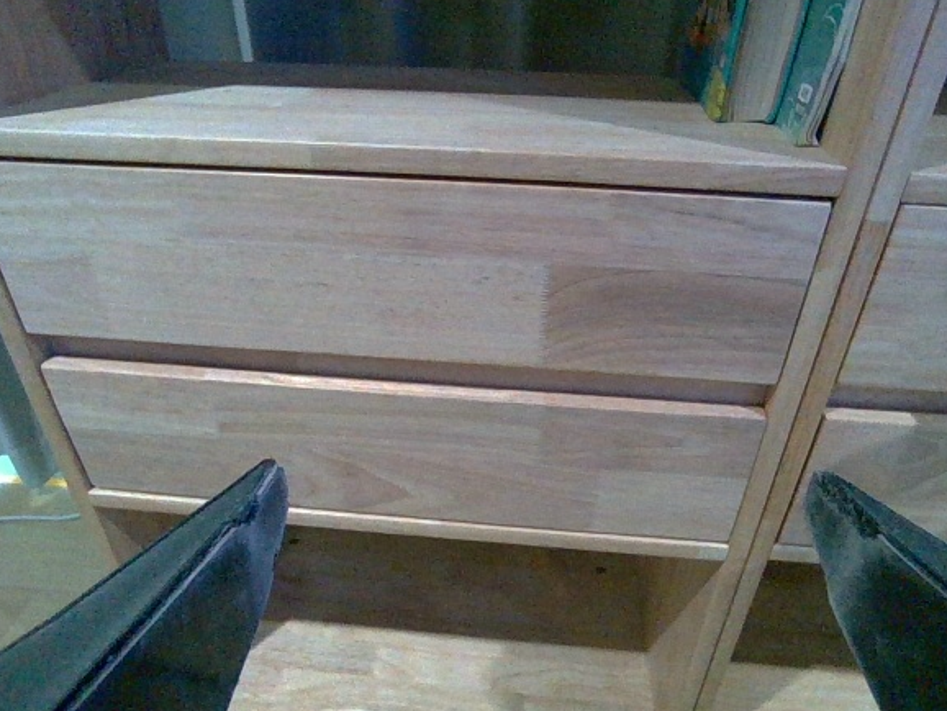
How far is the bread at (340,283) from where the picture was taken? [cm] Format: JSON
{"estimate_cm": null}
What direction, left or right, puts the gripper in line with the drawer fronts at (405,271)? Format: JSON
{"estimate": "left"}
